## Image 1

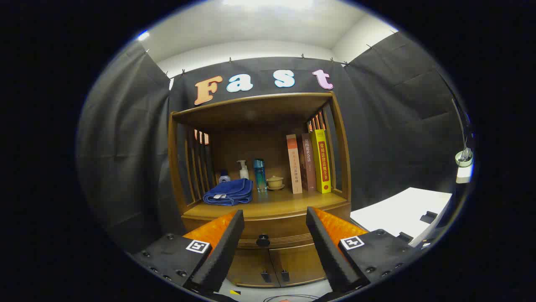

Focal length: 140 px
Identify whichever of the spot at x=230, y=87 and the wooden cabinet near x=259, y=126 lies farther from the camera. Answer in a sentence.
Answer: Of the two, the spot at x=230, y=87 and the wooden cabinet near x=259, y=126, the farther is the spot at x=230, y=87.
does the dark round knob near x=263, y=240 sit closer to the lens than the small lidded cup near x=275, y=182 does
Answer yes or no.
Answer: yes
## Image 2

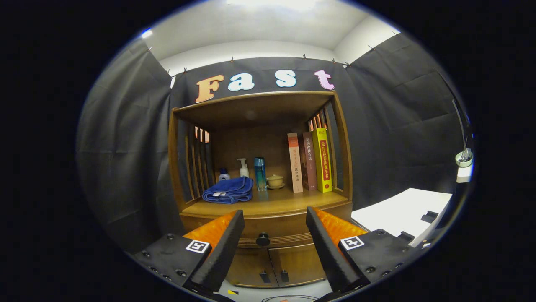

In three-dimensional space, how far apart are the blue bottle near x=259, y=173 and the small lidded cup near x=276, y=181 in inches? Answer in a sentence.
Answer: The estimated distance from the small lidded cup near x=276, y=181 to the blue bottle near x=259, y=173 is 3.6 inches.
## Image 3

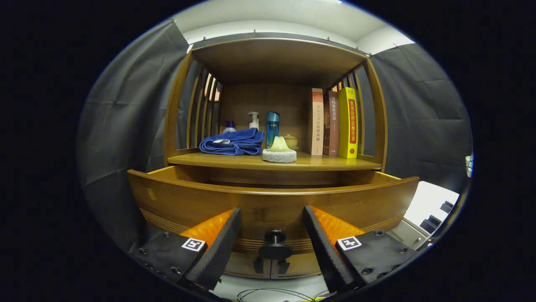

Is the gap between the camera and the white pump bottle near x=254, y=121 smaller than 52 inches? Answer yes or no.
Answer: yes
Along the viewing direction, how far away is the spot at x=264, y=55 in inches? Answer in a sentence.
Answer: In camera coordinates, the spot at x=264, y=55 has a depth of 13.7 inches.
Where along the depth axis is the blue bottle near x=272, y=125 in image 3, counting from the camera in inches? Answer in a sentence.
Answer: The distance from the camera to the blue bottle near x=272, y=125 in image 3 is 22.4 inches.
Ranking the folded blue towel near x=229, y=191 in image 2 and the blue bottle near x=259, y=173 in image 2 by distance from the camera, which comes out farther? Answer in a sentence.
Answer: When the folded blue towel near x=229, y=191 in image 2 and the blue bottle near x=259, y=173 in image 2 are compared by camera distance, the farther is the blue bottle.
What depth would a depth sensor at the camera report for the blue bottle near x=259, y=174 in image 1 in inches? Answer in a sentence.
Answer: The range from the camera to the blue bottle near x=259, y=174 in image 1 is 26.9 inches.
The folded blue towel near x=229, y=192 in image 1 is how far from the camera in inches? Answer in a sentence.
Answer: Measured from the camera, the folded blue towel near x=229, y=192 in image 1 is 19.7 inches away.
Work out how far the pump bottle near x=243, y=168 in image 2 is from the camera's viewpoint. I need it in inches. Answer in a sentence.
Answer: As far as I can tell, the pump bottle near x=243, y=168 in image 2 is 27.5 inches from the camera.
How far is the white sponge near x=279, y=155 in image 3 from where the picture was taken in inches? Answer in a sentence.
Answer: From the lens, the white sponge near x=279, y=155 in image 3 is about 11.4 inches away.
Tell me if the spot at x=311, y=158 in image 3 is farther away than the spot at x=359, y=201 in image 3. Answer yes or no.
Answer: yes
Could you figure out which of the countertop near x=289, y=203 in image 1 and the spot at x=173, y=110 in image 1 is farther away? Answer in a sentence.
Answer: Of the two, the countertop near x=289, y=203 in image 1 and the spot at x=173, y=110 in image 1, the farther is the spot at x=173, y=110 in image 1.
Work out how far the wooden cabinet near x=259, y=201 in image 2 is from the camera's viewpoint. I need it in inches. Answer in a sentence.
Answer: The distance from the camera to the wooden cabinet near x=259, y=201 in image 2 is 19.0 inches.
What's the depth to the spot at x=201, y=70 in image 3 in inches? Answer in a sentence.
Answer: From where the picture was taken, the spot at x=201, y=70 in image 3 is about 14.1 inches away.
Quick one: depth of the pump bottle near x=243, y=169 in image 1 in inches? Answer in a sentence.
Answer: As far as I can tell, the pump bottle near x=243, y=169 in image 1 is 27.8 inches from the camera.
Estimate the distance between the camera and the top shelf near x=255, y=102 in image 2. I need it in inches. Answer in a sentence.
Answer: The depth of the top shelf near x=255, y=102 in image 2 is 17.5 inches.
